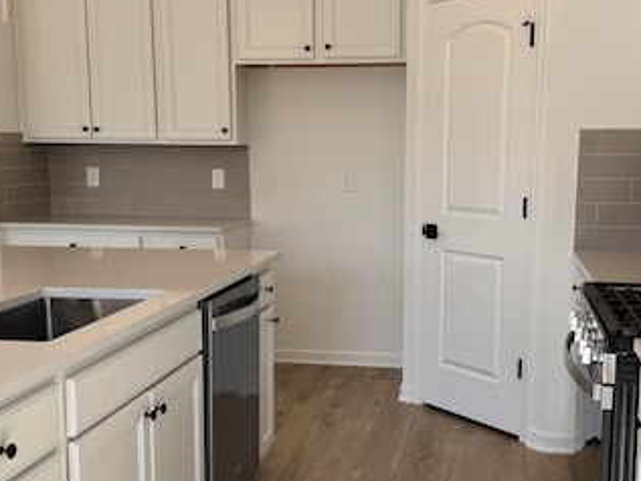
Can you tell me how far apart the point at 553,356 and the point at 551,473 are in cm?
51

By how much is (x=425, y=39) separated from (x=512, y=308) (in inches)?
52.2

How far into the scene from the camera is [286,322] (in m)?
5.23

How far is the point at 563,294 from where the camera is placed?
3.64m

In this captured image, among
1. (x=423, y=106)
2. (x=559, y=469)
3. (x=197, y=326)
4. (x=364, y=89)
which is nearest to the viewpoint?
(x=197, y=326)

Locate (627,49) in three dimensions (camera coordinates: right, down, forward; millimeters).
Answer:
(1229, -760, 3493)

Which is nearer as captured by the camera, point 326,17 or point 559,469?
point 559,469

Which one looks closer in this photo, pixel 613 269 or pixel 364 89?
pixel 613 269

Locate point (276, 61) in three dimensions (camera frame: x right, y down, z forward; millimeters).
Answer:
(-234, -949, 4703)

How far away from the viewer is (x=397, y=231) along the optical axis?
5008 millimetres

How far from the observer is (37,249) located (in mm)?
3412

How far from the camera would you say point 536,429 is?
3718 millimetres

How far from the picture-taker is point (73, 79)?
4.87 meters

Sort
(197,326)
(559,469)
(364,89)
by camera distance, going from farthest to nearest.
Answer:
(364,89), (559,469), (197,326)

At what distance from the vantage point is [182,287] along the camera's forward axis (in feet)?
8.29

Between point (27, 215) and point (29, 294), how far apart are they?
262 cm

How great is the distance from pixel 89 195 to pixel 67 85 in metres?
0.68

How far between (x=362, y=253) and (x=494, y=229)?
52.4 inches

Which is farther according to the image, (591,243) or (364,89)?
(364,89)

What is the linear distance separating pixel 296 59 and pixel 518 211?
5.16ft

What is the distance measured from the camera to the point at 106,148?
520cm

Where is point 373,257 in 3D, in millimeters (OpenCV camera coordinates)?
(308, 103, 5066)

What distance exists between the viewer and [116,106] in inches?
191
